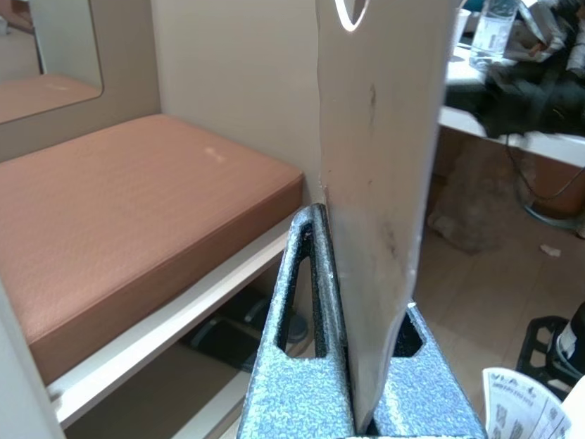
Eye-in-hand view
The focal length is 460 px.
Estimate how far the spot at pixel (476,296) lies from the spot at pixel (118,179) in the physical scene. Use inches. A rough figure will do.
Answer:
About 45 inches.
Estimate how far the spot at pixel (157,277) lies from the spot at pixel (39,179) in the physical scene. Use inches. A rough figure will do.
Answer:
About 14 inches.
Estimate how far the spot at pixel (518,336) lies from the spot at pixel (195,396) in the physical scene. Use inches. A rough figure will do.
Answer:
About 37 inches.
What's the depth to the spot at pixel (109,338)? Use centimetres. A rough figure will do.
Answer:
About 65 centimetres.
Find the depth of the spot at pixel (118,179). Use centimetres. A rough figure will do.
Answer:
About 86 centimetres.
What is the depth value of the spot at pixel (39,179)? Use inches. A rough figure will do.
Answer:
About 33 inches.
